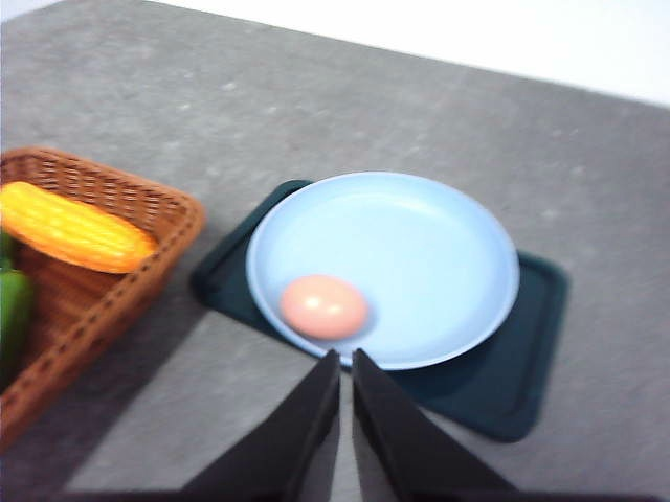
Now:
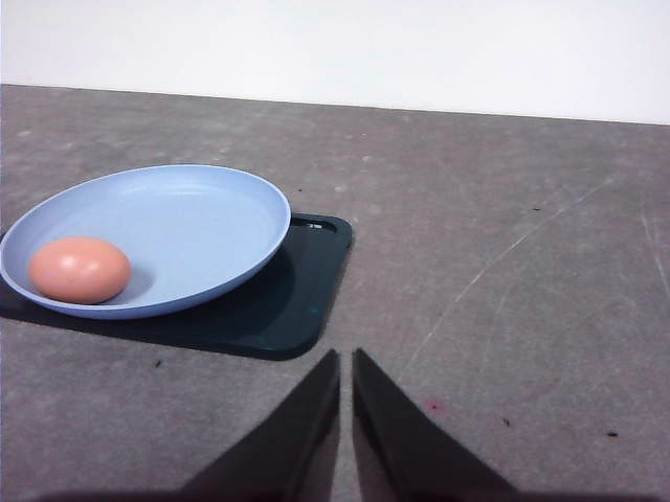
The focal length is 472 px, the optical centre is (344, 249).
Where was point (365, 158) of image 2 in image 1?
[578, 170]
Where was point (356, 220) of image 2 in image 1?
[571, 264]
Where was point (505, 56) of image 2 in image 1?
out of view
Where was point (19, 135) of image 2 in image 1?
[224, 88]
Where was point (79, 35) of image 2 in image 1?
out of view
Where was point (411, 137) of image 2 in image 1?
[631, 144]
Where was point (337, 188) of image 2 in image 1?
[548, 213]
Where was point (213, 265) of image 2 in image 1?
[430, 306]
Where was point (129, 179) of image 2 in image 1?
[346, 184]
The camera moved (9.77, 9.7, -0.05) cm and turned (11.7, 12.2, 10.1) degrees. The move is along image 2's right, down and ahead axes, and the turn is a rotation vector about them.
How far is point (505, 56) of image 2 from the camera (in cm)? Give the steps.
Same point in image 1: out of view, so can't triangulate
Depth by eye ≈ 64.2 cm
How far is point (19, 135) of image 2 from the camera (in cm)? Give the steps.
Same point in image 1: (224, 88)
Lens distortion: small
With the camera's turn undone = (224, 88) rotated by (-11.7, -12.2, -10.1) degrees = (98, 214)
Shift in x = 98 - 19 = 79 px
Pixels from centre = 98 - 344 = -246 px
Depth = (focal length · move right - pixels from centre · move ahead) / shift = (472 · 9.77 - (-246) · (-0.05)) / 79 = (4611.44 - 12.3) / 79 = 4599.14 / 79 = 58.2 cm
